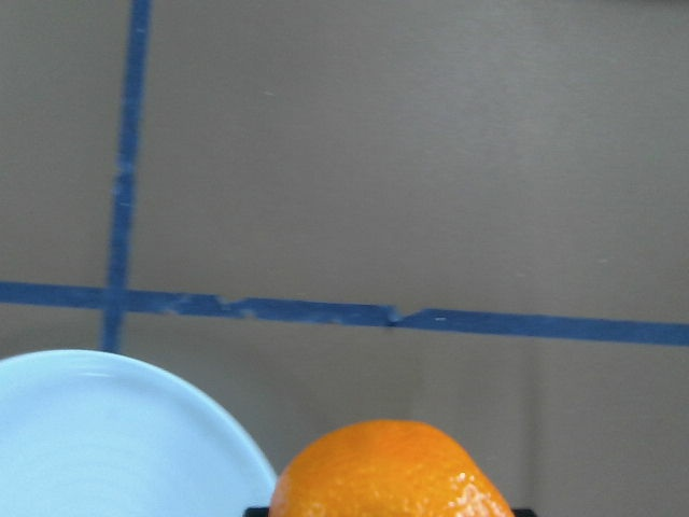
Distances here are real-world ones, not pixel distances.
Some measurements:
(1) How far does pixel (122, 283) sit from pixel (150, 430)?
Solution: Pixel (122, 283) lies at a distance from pixel (150, 430) of about 67 mm.
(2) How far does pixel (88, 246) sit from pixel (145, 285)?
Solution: Pixel (88, 246) lies at a distance from pixel (145, 285) of about 34 mm.
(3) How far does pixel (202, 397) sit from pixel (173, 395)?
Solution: Pixel (202, 397) lies at a distance from pixel (173, 395) of about 14 mm.
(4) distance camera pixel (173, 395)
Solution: Along the camera's viewing axis, pixel (173, 395) is 210 mm out.
